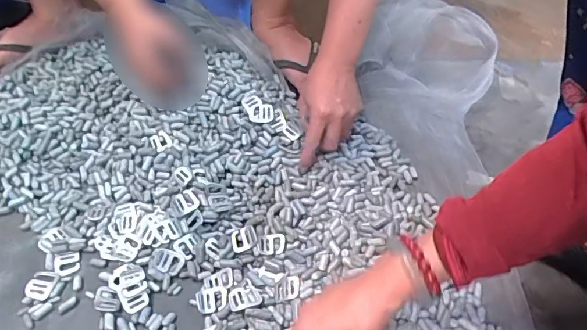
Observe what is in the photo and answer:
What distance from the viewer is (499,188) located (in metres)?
0.355

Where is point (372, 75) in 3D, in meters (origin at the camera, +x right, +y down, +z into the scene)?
(0.120, -0.136, 0.698)

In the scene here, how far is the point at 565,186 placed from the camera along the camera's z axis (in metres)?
0.322

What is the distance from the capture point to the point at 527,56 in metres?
1.042

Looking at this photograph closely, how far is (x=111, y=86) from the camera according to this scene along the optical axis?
687mm

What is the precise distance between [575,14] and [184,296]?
48.3cm

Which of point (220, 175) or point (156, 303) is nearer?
point (156, 303)

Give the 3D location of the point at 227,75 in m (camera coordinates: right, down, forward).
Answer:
(-0.099, -0.134, 0.687)

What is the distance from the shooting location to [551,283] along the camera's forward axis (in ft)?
1.644

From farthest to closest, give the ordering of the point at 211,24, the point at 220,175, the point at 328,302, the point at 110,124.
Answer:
the point at 211,24 > the point at 110,124 > the point at 220,175 > the point at 328,302

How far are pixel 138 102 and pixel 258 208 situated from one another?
0.791 feet

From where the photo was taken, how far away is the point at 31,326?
1.581 ft

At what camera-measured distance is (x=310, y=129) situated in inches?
23.02

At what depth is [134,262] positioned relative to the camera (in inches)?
20.60

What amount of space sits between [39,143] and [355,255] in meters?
0.452

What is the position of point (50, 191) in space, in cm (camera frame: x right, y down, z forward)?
(-31.5, 3.4, 59.6)

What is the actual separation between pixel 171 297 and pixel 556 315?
410 millimetres

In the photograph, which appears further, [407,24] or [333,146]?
[407,24]

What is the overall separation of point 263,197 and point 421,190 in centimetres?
20.4

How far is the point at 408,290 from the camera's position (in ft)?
1.165

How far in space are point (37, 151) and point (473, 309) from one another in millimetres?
579

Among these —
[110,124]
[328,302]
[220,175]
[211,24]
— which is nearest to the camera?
[328,302]

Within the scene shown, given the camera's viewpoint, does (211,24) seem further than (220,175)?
Yes
